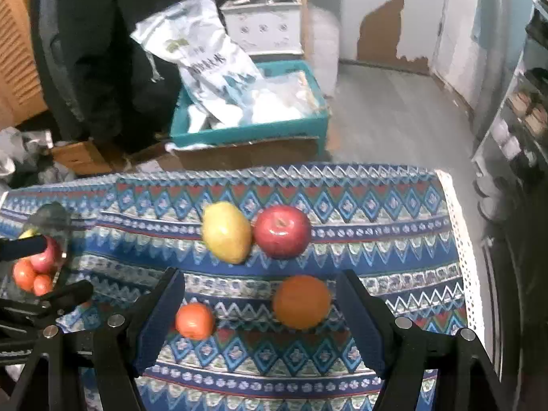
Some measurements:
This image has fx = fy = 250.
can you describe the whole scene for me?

several pieces of fruit sit on a table covered with a patterned cloth, with black gripper arms reaching in from the bottom and left. behind the table there's a teal bin with plastic bags, some dark clothing and a grey floor. shoes are on a rack at the right.

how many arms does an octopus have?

an octopus has eight arms.

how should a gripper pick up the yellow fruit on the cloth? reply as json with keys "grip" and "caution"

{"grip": "close the jaws gently around its middle from both sides", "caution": "don't squeeze hard, it could bruise or roll away"}

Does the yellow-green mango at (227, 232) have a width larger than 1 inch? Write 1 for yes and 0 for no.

1

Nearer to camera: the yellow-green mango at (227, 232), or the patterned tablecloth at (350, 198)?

yellow-green mango

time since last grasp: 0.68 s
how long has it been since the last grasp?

it's been 0.68 s since the last grasp.

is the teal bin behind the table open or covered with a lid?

open, no lid on

